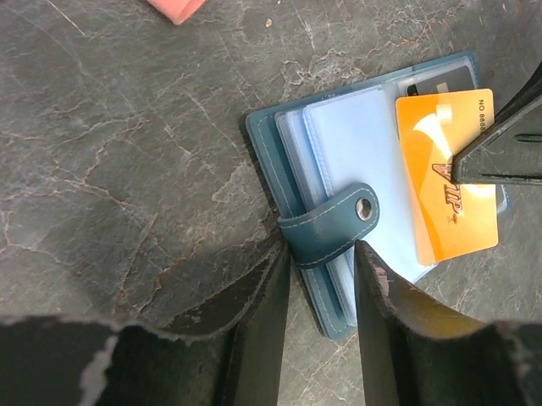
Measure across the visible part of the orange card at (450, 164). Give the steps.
True size: about 8.4 cm
Edge pixels: (443, 93), (460, 254)
Size in pixels = sqrt((460 - 443)^2 + (254 - 93)^2) = 162 px
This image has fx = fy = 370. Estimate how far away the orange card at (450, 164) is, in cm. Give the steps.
Distance from the camera = focal length * true size / size in pixels = 370 * 8.4 / 162 = 19.2 cm
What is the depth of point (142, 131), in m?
0.125
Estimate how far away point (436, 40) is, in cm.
21.1
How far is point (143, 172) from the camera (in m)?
0.125
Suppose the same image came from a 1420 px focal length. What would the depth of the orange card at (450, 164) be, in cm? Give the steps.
Distance from the camera = focal length * true size / size in pixels = 1420 * 8.4 / 162 = 73.6 cm
